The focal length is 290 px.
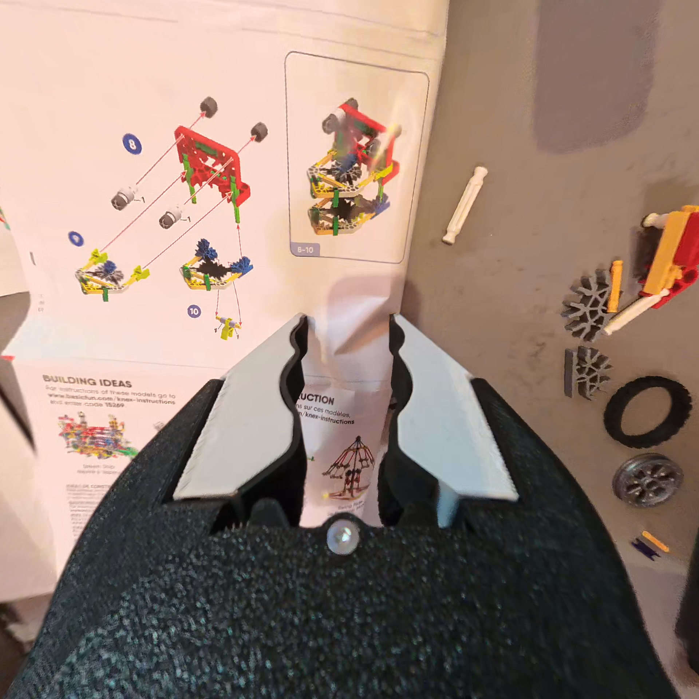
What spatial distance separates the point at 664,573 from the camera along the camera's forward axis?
0.218 meters

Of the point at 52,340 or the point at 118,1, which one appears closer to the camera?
the point at 118,1

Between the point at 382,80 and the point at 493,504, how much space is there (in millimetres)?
150

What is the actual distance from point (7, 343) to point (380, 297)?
0.645 ft

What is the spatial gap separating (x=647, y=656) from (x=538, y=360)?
5.59 inches

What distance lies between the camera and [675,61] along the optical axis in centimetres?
12.3

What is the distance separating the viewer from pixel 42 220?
0.134m

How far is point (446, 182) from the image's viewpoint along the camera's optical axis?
0.135 m

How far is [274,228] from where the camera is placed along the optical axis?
5.30 inches

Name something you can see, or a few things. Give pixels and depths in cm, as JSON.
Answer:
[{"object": "printed instruction sheet", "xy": [189, 94], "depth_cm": 11.6}, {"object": "black tyre", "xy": [647, 410], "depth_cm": 17.5}, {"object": "grey wheel hub", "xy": [647, 480], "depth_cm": 18.5}, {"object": "grey table", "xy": [510, 113], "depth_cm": 12.7}, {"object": "red-yellow assembly", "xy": [673, 261], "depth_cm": 13.0}, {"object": "white rod", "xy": [465, 204], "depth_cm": 13.4}]

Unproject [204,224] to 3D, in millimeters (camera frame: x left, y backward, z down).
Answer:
(66, -134, -57)

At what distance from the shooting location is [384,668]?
38 millimetres

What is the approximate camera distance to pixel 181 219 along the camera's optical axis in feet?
0.437

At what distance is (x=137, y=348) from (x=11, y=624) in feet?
0.879

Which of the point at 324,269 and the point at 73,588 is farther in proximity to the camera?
the point at 324,269

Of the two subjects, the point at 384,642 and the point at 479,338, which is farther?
the point at 479,338

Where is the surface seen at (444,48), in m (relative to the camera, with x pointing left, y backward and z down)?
(-0.038, -0.118, -0.121)

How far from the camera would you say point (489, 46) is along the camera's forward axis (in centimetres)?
12.0
